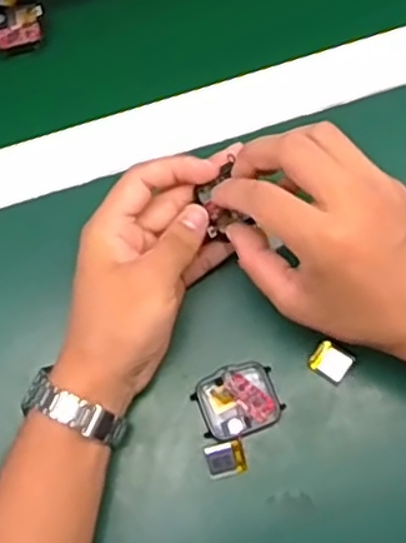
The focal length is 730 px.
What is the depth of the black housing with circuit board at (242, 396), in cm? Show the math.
Endpoints: (191, 399), (270, 369)
Real size ≈ 5.0 cm
Size in the image = √((270 − 191)² + (399 − 369)²) = 85 px
Depth = focal length × real size / size in the image = 730 × 5.0 / 85 = 42.9 cm
